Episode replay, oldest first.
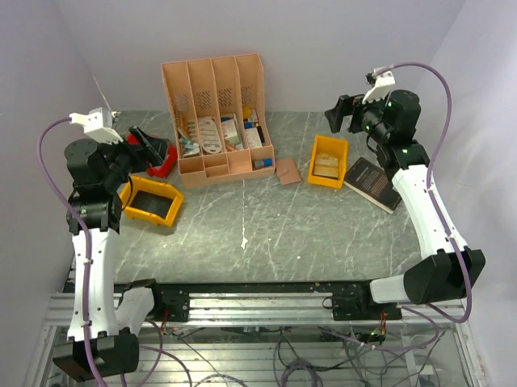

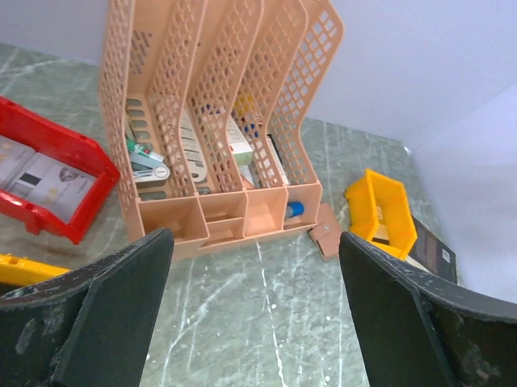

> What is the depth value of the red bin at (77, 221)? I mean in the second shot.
15.2 inches
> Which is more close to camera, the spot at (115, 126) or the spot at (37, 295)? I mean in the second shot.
the spot at (37, 295)
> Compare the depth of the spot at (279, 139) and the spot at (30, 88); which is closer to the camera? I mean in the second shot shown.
the spot at (30, 88)
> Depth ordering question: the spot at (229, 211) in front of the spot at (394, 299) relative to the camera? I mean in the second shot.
no
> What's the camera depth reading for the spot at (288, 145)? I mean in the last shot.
24.6 inches
